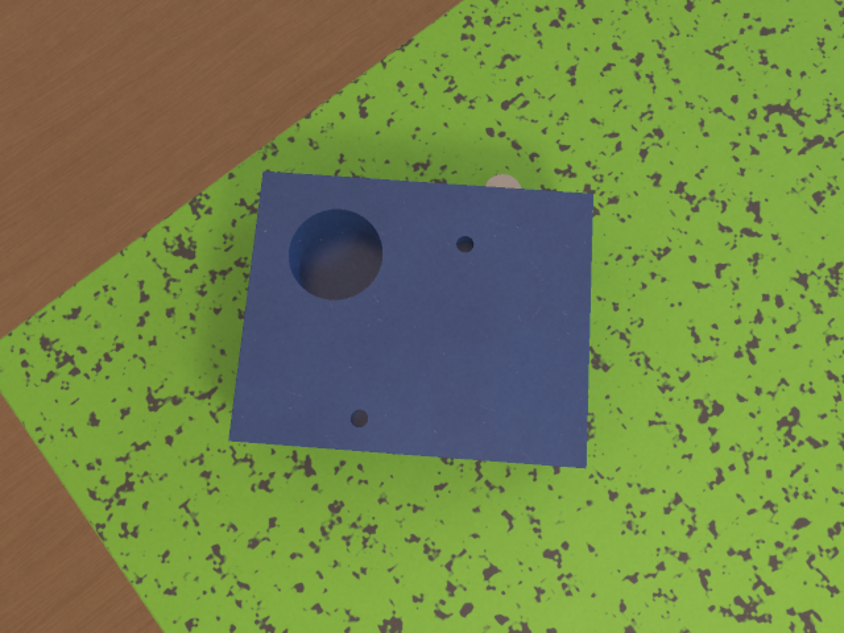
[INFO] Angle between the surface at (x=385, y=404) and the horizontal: 0 degrees
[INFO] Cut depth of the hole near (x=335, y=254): 3.1cm
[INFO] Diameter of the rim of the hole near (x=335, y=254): 5.3cm
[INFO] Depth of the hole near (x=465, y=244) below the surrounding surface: 0.9cm
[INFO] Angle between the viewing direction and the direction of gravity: 10 degrees
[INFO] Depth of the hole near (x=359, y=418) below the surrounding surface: 0.8cm
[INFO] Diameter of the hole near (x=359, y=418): 0.9cm
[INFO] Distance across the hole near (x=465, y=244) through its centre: 1.0cm
